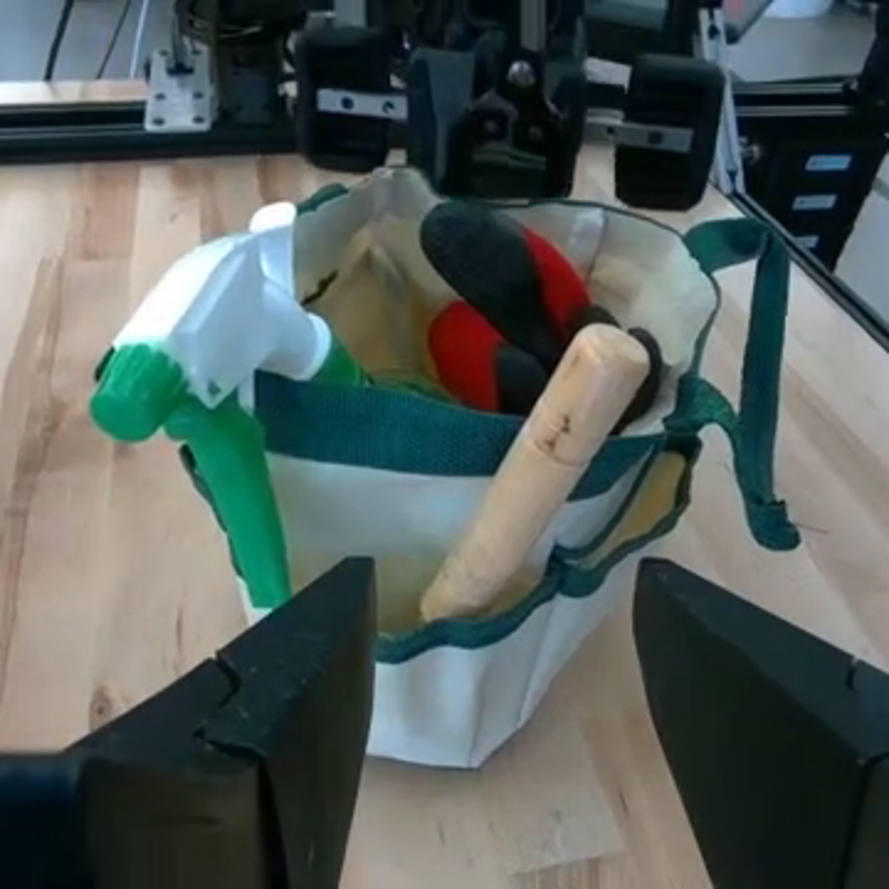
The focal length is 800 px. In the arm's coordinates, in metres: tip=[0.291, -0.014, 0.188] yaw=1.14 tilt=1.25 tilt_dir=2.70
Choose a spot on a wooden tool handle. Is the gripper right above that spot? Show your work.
Wooden tool handle: at (534, 470)
Where the gripper would land: below the picture
Gap right in the picture ≈ 0.012 m
Gap up in the picture ≈ 0.064 m
Picture right, in the arm's axes = (cos(yaw), sin(yaw)) = (cos(1.14), sin(1.14)) = (0.418, 0.909)
Picture up, in the arm's axes = (-sin(yaw), cos(yaw)) = (-0.909, 0.418)
Move = gap right × picture right + gap up × picture up = 0.012 × (0.418, 0.909) + 0.064 × (-0.909, 0.418) = (-0.053, 0.038) m
Goal = tip + move = (0.291, -0.014) + (-0.053, 0.038) = (0.238, 0.024) m
Distance to move = √((-0.053)² + 0.038²) = 0.065 m
Lined up (within 0.02 m)? 0.065 ≥ 0.02, so no
